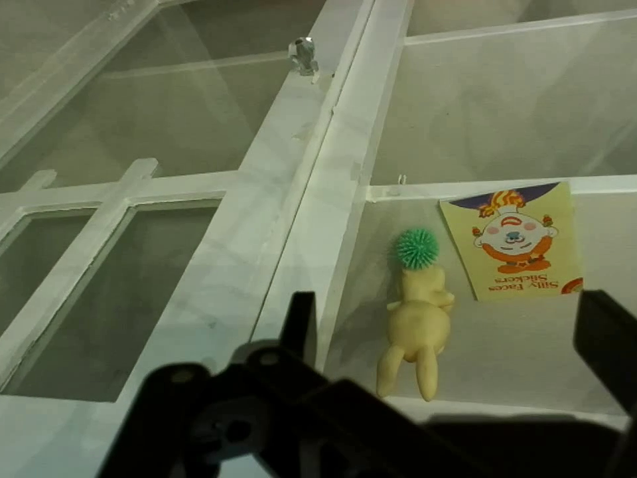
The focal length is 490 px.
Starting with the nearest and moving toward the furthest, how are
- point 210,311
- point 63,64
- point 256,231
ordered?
point 210,311
point 256,231
point 63,64

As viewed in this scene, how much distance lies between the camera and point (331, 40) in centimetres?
54.7

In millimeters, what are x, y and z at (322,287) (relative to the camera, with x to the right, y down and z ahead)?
(3, 32, 328)

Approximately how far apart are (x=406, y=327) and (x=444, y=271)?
0.283 ft

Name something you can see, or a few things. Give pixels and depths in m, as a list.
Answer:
- sticker card (521, 242): 0.427 m
- spiky green ball (418, 249): 0.433 m

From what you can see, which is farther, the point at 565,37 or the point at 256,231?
the point at 565,37

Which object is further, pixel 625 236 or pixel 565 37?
pixel 565 37

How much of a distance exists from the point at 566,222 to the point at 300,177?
225 mm

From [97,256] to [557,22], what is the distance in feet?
1.831

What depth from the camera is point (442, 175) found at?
747 mm

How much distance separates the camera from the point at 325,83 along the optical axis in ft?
1.574

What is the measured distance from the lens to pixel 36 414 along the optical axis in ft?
0.992

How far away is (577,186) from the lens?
1.249ft

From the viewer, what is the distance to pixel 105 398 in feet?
1.030

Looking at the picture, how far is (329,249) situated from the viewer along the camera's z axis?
1.147ft

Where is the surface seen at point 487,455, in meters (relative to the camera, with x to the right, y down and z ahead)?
(0.030, 0.038, 0.084)

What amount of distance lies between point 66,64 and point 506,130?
70.7 cm

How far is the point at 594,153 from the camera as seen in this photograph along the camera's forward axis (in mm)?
654
